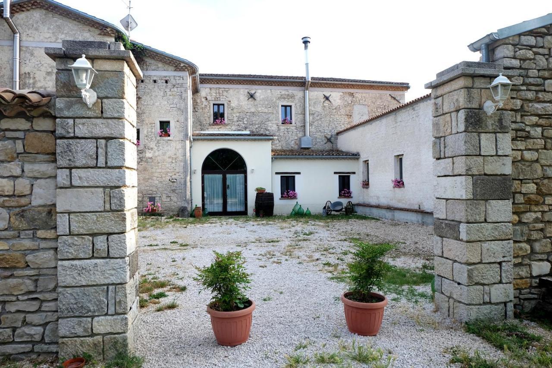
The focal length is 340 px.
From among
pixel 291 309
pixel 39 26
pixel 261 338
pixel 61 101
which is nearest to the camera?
pixel 61 101

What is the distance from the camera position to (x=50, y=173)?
303 cm

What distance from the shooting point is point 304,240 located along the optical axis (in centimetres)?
887

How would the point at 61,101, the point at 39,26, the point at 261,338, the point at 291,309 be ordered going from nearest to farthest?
1. the point at 61,101
2. the point at 261,338
3. the point at 291,309
4. the point at 39,26

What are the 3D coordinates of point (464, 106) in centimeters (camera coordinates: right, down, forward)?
(200, -82, 360)

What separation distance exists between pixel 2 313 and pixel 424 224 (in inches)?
409

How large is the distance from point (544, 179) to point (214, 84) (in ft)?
48.7

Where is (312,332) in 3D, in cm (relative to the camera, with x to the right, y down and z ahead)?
(38, 156, 357)

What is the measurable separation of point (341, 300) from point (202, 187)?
457 inches

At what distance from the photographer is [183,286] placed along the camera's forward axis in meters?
5.11

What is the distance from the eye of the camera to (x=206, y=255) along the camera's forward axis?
7195mm

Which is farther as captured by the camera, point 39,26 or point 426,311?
point 39,26

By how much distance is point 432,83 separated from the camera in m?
4.03

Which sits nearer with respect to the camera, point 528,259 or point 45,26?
point 528,259

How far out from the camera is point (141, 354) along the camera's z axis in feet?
10.3

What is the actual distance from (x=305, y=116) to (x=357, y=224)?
7.84 metres

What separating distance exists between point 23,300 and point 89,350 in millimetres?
762

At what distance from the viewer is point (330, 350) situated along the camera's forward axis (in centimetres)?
319

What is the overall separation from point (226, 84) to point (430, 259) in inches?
515

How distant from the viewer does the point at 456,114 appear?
3719 mm

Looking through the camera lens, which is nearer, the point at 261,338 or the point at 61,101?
the point at 61,101

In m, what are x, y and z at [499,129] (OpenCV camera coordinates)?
(2.41, -0.59, 3.66)

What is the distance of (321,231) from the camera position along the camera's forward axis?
10266 mm
